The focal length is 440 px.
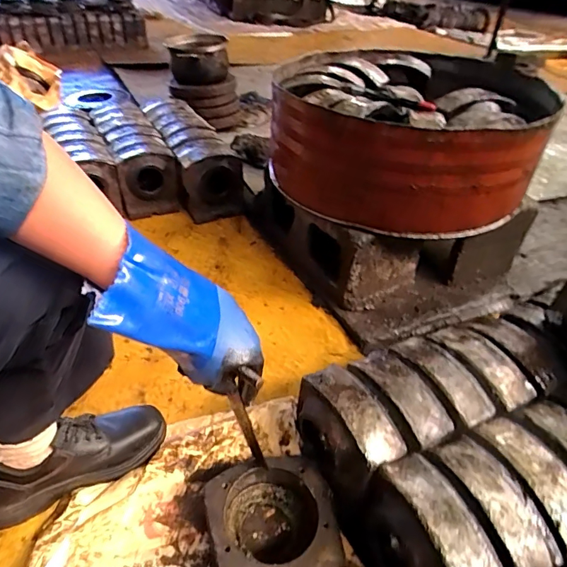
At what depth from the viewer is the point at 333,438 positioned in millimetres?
548

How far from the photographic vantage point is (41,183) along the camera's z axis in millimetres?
308

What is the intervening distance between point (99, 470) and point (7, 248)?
0.401 metres

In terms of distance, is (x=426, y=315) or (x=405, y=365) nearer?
(x=405, y=365)

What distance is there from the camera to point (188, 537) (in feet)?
1.907

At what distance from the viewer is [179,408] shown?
2.469ft

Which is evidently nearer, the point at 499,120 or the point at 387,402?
the point at 387,402

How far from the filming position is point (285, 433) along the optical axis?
679 mm

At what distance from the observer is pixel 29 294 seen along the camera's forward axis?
0.380m

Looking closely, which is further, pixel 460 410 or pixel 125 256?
pixel 460 410

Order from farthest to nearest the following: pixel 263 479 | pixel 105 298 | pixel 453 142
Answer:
1. pixel 453 142
2. pixel 263 479
3. pixel 105 298

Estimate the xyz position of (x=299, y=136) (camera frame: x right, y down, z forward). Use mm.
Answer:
(28, -277, 856)

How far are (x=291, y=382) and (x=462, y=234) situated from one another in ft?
1.346

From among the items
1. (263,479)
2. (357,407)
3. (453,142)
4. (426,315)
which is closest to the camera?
(357,407)

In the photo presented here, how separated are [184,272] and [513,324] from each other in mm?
543

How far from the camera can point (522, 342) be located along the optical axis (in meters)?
0.668

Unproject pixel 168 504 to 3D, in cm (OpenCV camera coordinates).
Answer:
(-16.4, 31.4, 60.6)

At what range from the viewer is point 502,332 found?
26.73 inches

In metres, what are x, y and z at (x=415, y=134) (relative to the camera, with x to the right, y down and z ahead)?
(0.205, -0.232, 0.710)

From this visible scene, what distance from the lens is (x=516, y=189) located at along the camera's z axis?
81.9 centimetres

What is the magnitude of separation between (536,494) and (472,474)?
0.069 meters

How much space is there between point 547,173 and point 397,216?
0.916m

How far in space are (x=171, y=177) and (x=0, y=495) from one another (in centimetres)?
89.4
